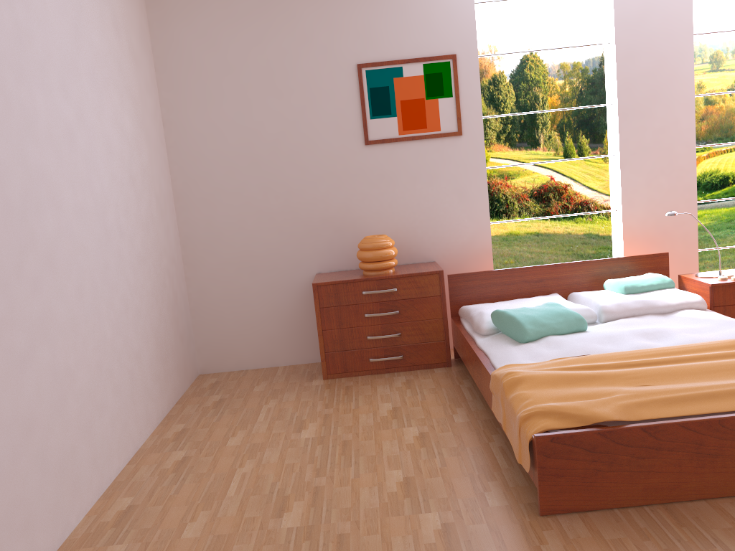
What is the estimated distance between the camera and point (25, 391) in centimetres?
222

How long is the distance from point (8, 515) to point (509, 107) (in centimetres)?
545

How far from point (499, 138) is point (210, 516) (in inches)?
190

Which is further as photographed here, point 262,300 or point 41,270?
point 262,300

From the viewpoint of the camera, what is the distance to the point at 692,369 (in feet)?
8.37

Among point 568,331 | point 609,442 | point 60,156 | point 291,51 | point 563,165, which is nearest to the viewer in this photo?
point 609,442

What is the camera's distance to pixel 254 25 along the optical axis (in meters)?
4.08

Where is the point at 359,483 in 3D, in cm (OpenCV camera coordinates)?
(-3, 85, 260)

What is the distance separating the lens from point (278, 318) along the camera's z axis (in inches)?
172

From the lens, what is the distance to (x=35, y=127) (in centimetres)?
248

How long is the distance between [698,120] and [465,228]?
3220mm

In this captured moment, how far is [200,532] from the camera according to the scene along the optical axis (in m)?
2.34

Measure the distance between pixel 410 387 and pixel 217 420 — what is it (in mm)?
1102

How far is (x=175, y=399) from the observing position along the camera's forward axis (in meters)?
3.85

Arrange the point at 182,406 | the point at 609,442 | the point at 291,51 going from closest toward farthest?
the point at 609,442 < the point at 182,406 < the point at 291,51

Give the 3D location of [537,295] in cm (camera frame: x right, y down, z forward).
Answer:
(110, 13, 411)

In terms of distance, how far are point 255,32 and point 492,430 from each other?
2.85 m

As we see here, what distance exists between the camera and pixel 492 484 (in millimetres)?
2476

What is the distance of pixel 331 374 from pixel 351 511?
165cm

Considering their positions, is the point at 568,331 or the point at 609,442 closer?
the point at 609,442

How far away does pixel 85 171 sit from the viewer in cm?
290

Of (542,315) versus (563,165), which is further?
(563,165)

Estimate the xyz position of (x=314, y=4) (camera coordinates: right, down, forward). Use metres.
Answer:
(-0.34, -1.73, 4.06)
